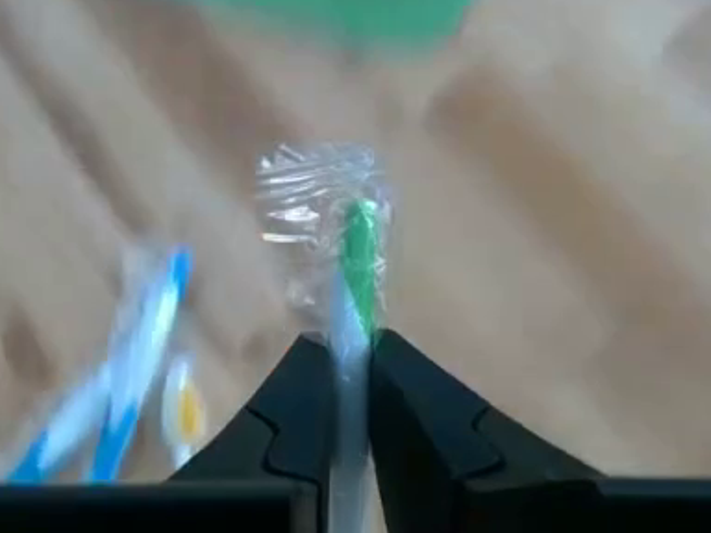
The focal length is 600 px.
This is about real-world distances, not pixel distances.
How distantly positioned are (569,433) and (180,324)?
0.154m

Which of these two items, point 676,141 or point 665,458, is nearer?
point 665,458

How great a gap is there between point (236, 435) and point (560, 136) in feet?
0.726

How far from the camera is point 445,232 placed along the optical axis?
24.6 cm

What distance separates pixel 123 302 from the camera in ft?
0.806

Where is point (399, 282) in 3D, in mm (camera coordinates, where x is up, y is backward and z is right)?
(-6, -242, 17)

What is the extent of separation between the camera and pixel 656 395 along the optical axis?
0.228 meters

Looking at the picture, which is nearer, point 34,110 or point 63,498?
point 63,498

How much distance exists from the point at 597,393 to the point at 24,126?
0.887 feet

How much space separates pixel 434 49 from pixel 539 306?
4.68 inches

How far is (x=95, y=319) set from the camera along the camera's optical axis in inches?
9.62

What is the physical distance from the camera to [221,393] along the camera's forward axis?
23.6 cm

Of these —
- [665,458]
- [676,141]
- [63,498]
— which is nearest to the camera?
[63,498]

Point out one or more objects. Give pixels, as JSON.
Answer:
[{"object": "green-handled toothbrush", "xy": [356, 278]}]

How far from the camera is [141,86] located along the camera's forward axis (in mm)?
268

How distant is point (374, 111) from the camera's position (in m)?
0.259

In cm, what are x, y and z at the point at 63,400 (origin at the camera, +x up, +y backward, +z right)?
(-5.5, -23.7, -12.0)

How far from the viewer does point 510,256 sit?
24.2 centimetres
